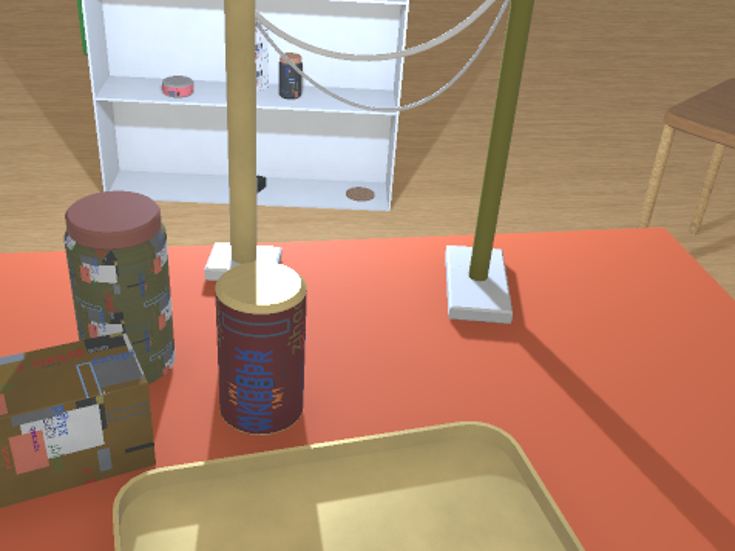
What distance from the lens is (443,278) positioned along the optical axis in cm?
87.0

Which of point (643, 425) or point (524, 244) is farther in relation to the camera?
point (524, 244)

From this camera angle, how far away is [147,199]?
0.661 m

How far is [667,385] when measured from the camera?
74.6 centimetres

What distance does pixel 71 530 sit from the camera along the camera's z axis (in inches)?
22.41

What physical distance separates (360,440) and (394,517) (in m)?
0.067

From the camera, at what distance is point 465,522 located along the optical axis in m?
0.594

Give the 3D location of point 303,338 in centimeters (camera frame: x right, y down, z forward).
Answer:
(-4.8, 4.7, 63.5)

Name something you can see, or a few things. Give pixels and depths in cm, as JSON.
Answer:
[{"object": "can", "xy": [261, 346], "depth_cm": 60.8}, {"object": "box", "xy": [48, 420], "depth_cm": 56.2}, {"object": "jar", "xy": [122, 275], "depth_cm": 63.1}]

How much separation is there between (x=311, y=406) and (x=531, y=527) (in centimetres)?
19.9

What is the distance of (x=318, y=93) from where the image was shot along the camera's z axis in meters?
2.441

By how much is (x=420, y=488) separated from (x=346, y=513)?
2.35 inches

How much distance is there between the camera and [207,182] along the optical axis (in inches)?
101.51

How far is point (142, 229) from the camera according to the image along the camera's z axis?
626mm

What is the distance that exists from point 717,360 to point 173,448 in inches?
19.21

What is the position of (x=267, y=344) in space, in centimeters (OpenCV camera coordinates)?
(-7.1, 4.9, 60.9)

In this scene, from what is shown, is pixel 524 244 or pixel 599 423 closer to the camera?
pixel 599 423
